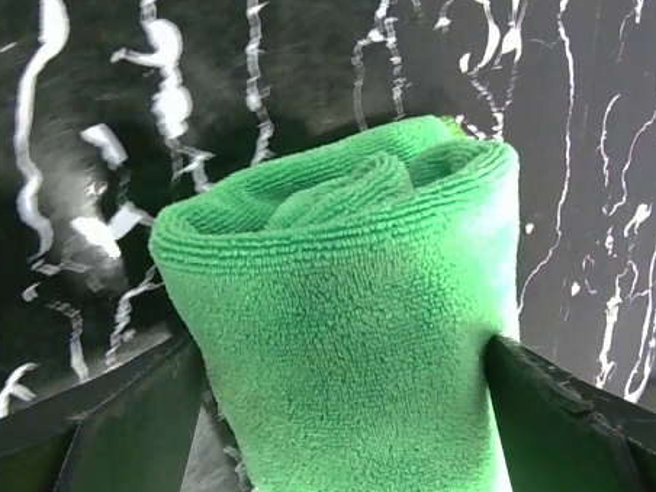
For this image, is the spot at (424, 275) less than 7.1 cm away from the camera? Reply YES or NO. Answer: NO
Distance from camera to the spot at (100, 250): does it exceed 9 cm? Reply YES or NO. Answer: YES
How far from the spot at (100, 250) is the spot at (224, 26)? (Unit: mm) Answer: 68 mm
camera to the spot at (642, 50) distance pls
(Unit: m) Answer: 0.250 m
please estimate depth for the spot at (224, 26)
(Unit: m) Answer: 0.155 m
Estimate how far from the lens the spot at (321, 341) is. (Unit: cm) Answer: 12.5 cm
